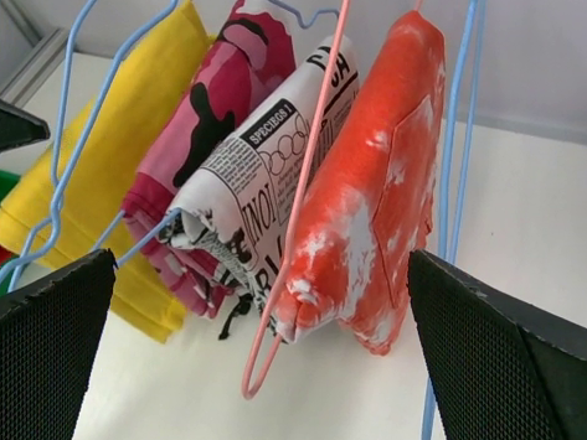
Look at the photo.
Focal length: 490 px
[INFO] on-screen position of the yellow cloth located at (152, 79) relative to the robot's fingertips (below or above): above
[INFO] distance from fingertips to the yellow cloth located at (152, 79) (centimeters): 33.6
